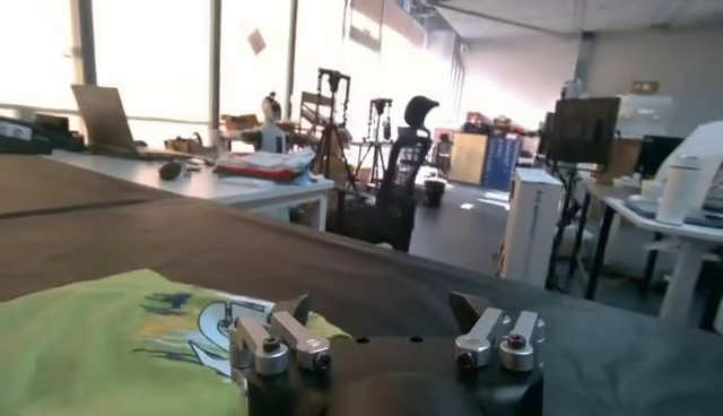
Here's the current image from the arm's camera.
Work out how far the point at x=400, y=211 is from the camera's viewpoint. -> ~2.09m
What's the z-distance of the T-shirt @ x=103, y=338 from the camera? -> ~0.26m
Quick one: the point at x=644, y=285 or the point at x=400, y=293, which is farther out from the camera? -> the point at x=644, y=285
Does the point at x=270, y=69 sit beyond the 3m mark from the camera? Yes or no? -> yes
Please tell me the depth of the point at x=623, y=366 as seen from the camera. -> ~0.35m
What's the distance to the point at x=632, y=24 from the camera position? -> ~6.17m
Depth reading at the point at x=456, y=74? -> ~7.42m
